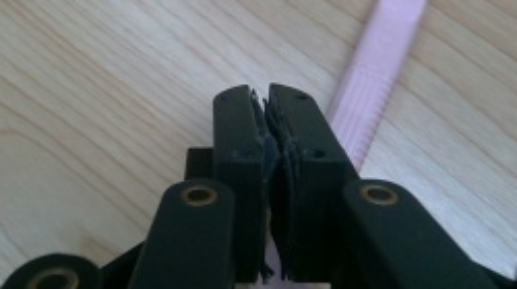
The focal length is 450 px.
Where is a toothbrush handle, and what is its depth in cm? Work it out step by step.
Pixel: (365, 87)
Edge pixels: (378, 6), (418, 22)
Apparent size = √((418 − 378)² + (22 − 6)²) = 43 px
Actual size ≈ 1.2 cm
Depth = focal length × actual size ÷ apparent size = 450 × 1.2 ÷ 43 = 12.6 cm
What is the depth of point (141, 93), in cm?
12.5
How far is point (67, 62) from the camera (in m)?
0.131
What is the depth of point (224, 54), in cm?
12.7
